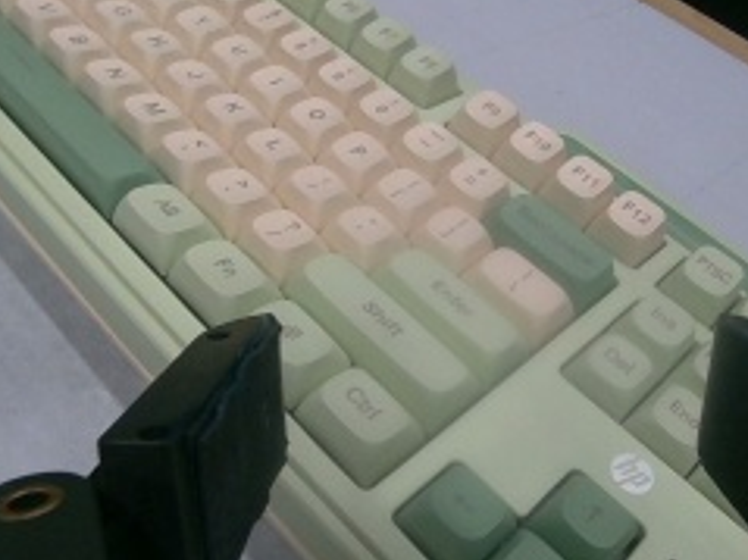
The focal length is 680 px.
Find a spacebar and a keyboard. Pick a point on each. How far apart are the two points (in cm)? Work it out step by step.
Spacebar: pixel (79, 139), depth ~ 17.2 cm
Keyboard: pixel (245, 157), depth ~ 18.5 cm
Gap across the image ~ 3.9 cm
Depth gap = 18.5 - 17.2 = 1.3 cm
Total distance = sqrt(gap across the image**2 + depth gap**2) = sqrt(3.9**2 + 1.3**2) = 4.1 cm
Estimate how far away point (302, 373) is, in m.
0.144
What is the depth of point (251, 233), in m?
0.164
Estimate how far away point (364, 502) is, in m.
0.136
